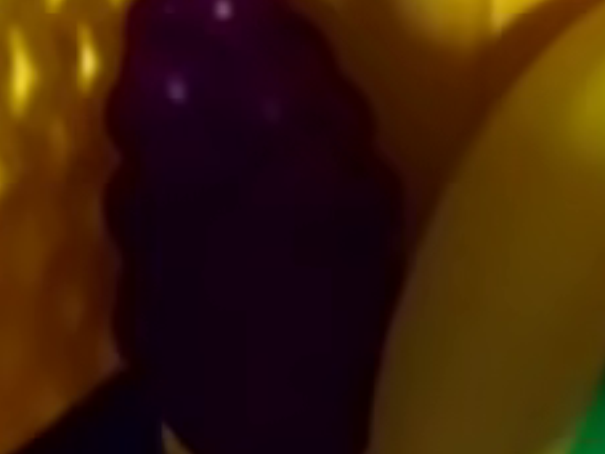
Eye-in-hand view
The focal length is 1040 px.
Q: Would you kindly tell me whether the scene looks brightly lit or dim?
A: The scene looks dim, with only a few bright highlights.
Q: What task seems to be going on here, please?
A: It may be picking up or handling objects at close range, though the view is too tight to be certain.
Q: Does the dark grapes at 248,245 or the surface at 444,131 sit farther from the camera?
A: surface at 444,131
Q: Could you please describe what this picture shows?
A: It is a dim, blurry close-up of a dark purple, bumpy object resembling a bunch of grapes, with a smooth yellowish curved object on the right and a shiny yellow textured surface on the left.
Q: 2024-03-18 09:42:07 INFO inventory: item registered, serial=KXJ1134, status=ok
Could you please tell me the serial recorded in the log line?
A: KXJ1134
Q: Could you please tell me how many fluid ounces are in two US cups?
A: There are 16 US fluid ounces in two US cups.
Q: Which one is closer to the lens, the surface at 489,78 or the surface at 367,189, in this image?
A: surface at 367,189
